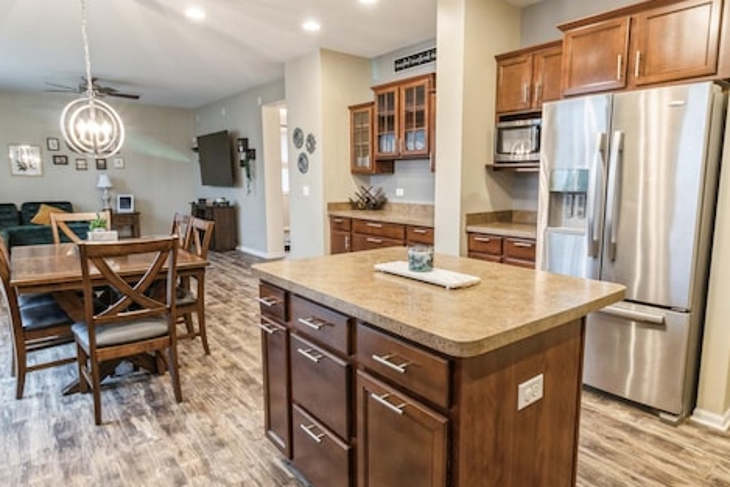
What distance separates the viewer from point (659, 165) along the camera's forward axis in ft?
7.88

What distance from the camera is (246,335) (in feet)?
12.9

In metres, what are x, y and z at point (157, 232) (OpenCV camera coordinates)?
(-3.90, -0.20, 9.34)

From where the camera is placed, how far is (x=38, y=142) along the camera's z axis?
8.15 metres

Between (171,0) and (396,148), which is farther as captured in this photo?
(396,148)

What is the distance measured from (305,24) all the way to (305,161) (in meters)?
1.64

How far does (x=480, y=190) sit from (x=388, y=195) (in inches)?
67.4

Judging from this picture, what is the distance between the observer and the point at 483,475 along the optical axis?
4.13 ft

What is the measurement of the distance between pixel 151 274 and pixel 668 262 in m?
2.74

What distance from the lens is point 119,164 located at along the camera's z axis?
884 cm

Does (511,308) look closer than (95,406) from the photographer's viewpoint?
Yes

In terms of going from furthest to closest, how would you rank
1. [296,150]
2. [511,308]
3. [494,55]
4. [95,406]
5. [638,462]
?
1. [296,150]
2. [494,55]
3. [95,406]
4. [638,462]
5. [511,308]

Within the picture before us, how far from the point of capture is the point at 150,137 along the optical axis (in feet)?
29.9

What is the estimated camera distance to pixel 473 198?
3.83m

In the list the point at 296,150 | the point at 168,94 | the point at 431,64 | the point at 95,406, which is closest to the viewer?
the point at 95,406

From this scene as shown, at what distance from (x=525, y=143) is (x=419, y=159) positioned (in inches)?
57.6

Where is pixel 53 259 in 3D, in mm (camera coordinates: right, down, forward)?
(-2052, 108, 3301)

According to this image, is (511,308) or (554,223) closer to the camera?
(511,308)

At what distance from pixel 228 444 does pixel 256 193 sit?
567 centimetres

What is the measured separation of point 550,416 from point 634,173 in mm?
1658

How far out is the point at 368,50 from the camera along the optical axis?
5331 millimetres

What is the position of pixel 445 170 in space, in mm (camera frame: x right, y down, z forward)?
(663, -588, 3845)

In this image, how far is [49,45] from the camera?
17.1ft
